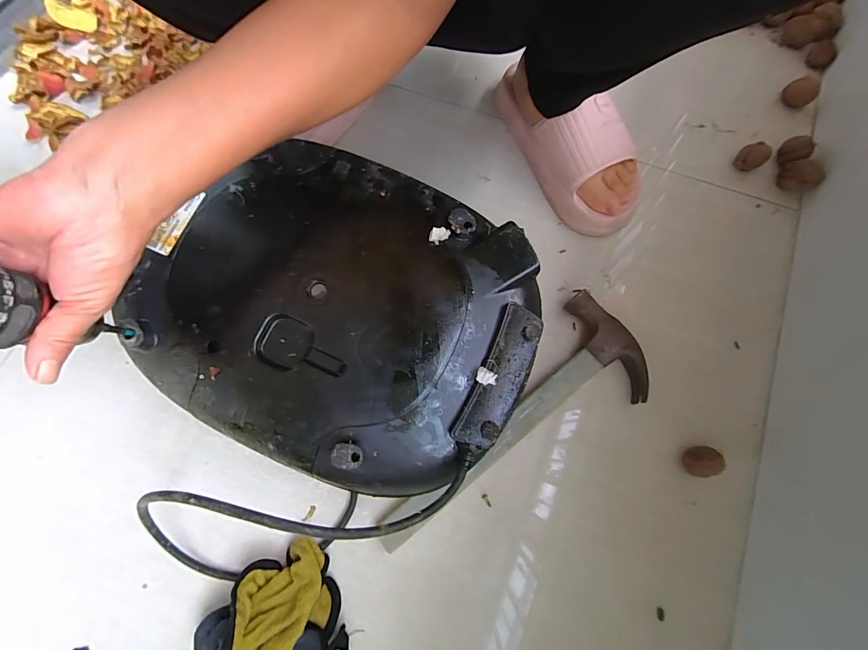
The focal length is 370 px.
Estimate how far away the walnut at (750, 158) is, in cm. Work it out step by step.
Edge pixels: (734, 167), (770, 146)
Actual size ≈ 5.4 cm
Apparent size = √((770 - 734)² + (167 - 146)²) = 42 px
Distance = focal length · actual size / apparent size = 370 · 5.4 / 42 = 47.6 cm
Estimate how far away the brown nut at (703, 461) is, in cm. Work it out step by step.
Edge pixels: (681, 462), (725, 462)
Actual size ≈ 4.2 cm
Apparent size = 725 - 681 = 44 px
Distance = focal length · actual size / apparent size = 370 · 4.2 / 44 = 35.3 cm
